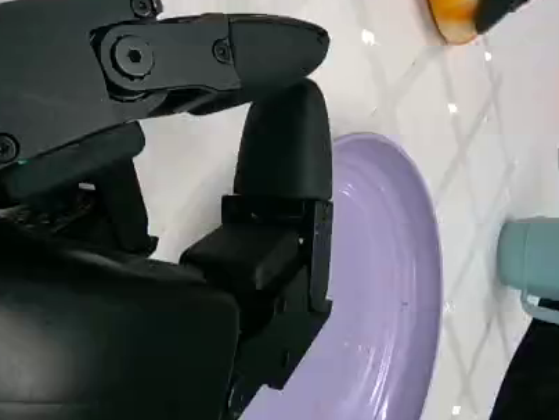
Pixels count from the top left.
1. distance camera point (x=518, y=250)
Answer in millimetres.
Approximately 524 millimeters.
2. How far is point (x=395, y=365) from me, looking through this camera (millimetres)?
Approximately 360 millimeters.
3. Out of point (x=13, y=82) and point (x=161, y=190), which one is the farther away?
Point (x=161, y=190).
